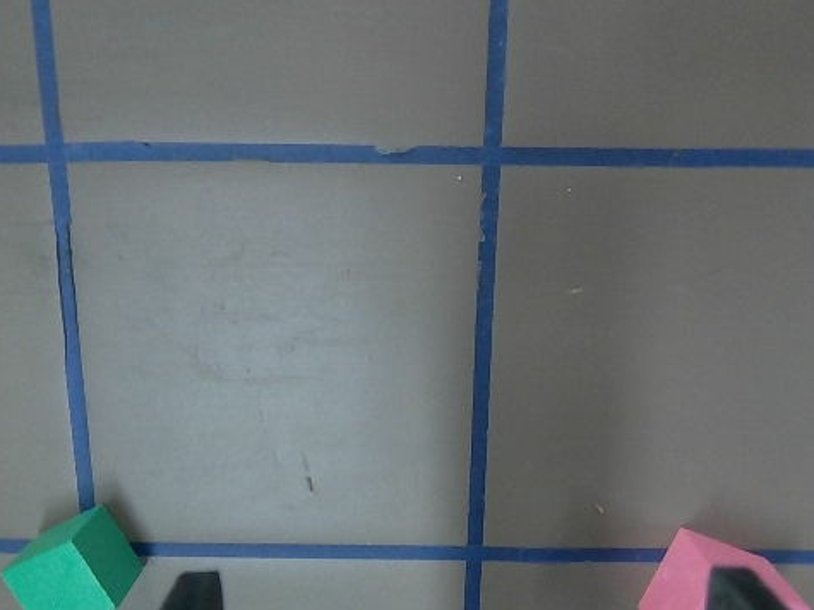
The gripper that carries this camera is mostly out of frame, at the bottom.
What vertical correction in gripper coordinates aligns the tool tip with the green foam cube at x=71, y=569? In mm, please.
119 down

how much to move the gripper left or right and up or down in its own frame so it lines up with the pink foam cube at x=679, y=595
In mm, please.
140 right; 141 down

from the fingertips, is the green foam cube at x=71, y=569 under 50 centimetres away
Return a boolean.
true

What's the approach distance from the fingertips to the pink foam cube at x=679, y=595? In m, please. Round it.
0.28

